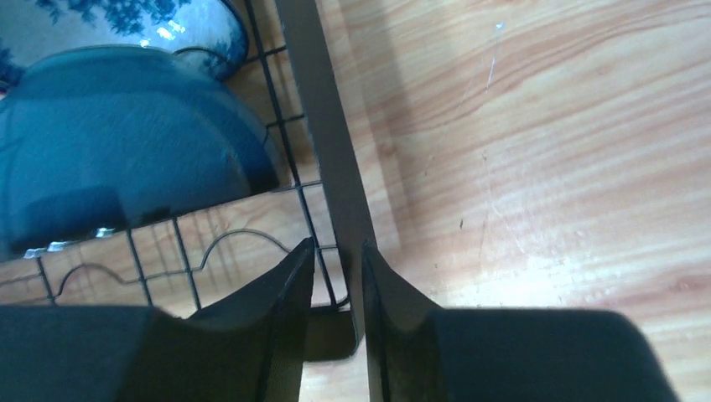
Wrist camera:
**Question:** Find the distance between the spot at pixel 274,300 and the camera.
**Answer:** 8.4 cm

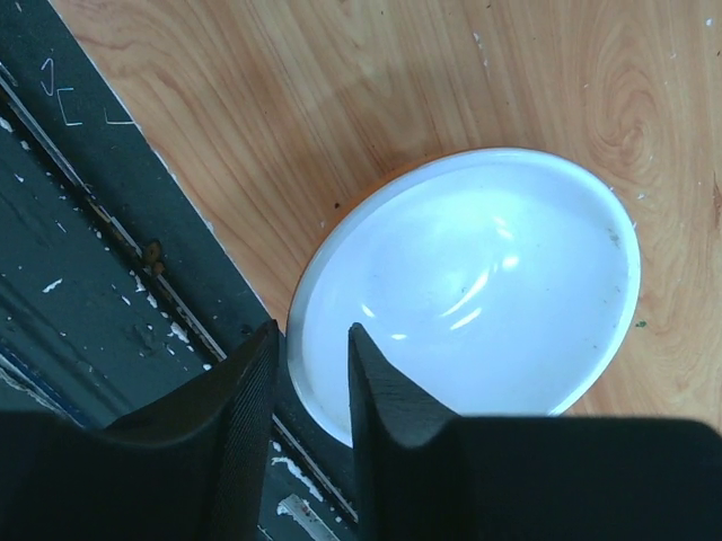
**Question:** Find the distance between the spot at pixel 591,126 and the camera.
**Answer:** 19.7 cm

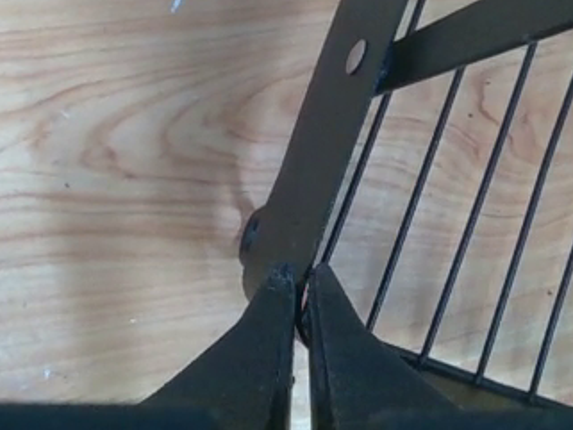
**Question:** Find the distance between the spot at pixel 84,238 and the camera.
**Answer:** 20.2 cm

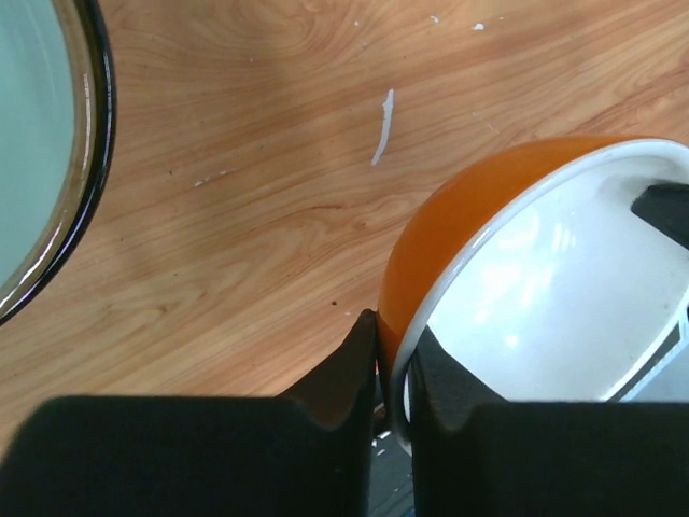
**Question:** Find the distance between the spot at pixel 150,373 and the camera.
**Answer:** 18.4 cm

